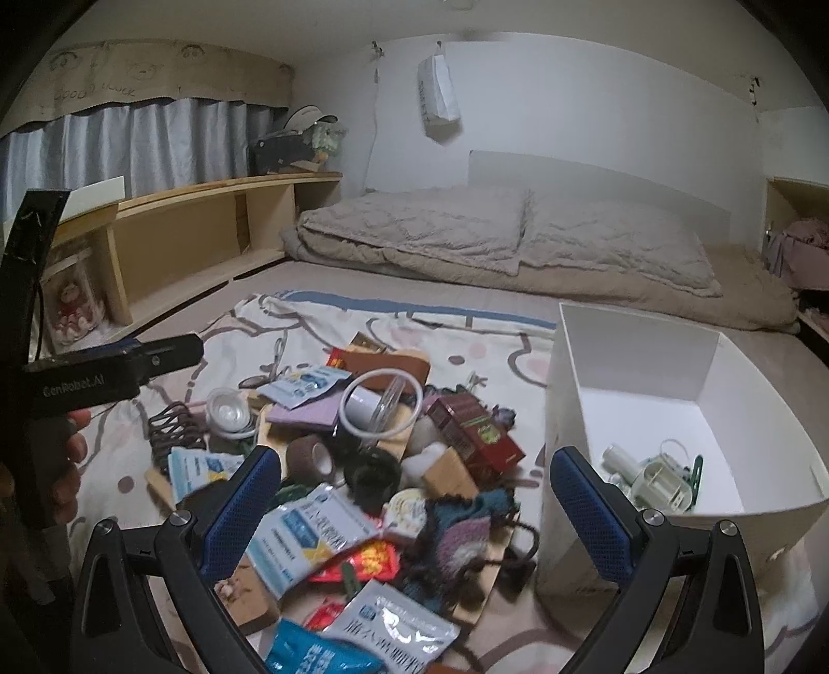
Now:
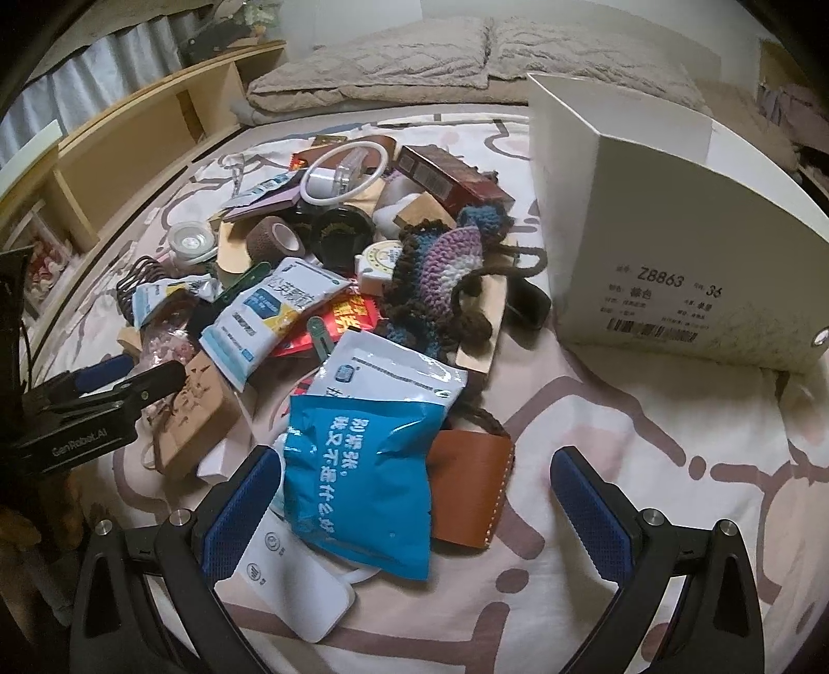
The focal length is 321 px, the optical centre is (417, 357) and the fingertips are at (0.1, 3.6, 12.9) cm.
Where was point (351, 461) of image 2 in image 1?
out of view
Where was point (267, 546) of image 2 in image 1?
out of view
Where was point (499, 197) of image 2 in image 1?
[512, 459]
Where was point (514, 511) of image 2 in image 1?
out of view
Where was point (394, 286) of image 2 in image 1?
[414, 553]
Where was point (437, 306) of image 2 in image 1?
[446, 573]
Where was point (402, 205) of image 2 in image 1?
[429, 460]
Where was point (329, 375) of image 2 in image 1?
[355, 610]
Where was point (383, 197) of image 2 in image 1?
[412, 437]
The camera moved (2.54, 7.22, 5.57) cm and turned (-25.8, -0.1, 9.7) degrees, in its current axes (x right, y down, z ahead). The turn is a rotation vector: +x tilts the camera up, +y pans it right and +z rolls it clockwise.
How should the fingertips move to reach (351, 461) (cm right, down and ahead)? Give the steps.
In image 1: out of view, so can't triangulate
Estimated depth ~ 10.5 cm
Right of the camera ~ -2.3 cm
Down from the camera ~ 3.6 cm
Offset = (right, down, depth) - fingertips = (-2.3, 3.6, 10.5) - (0.1, 3.6, 12.9) = (-2.4, 0.0, -2.4) cm
Between the fingers? maybe
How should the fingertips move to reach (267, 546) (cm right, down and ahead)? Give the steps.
In image 1: out of view, so can't triangulate
Estimated depth ~ 11.2 cm
Right of the camera ~ -6.6 cm
Down from the camera ~ 8.3 cm
Offset = (right, down, depth) - fingertips = (-6.6, 8.3, 11.2) - (0.1, 3.6, 12.9) = (-6.7, 4.7, -1.7) cm
Between the fingers? no
